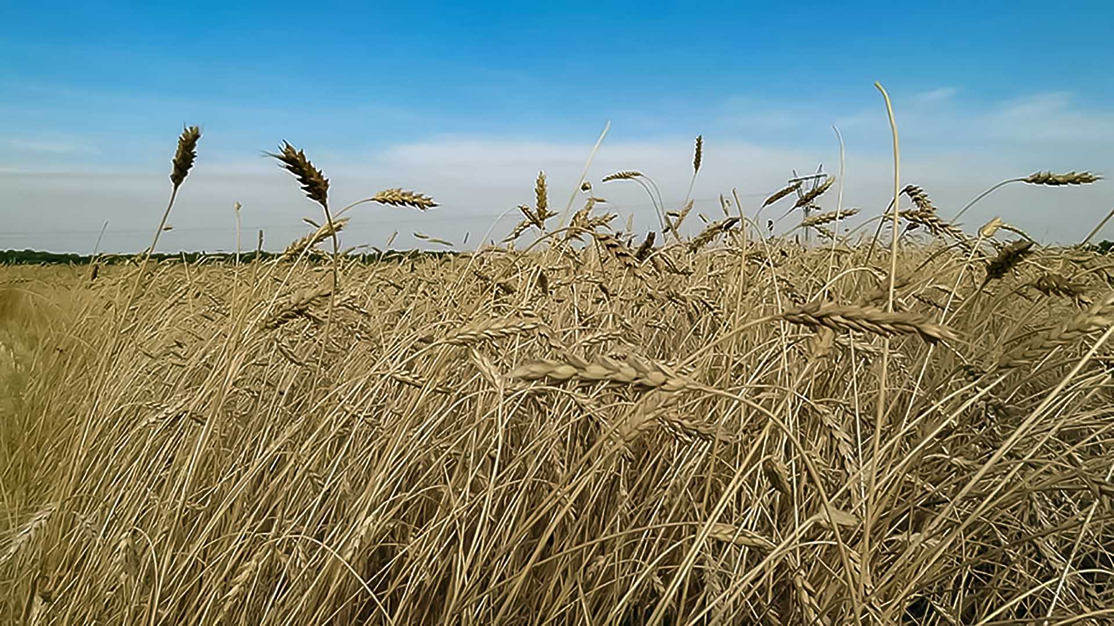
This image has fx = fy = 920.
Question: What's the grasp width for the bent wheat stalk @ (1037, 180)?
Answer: 1.2 centimetres

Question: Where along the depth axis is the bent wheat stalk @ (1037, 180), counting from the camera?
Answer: 91.5 centimetres

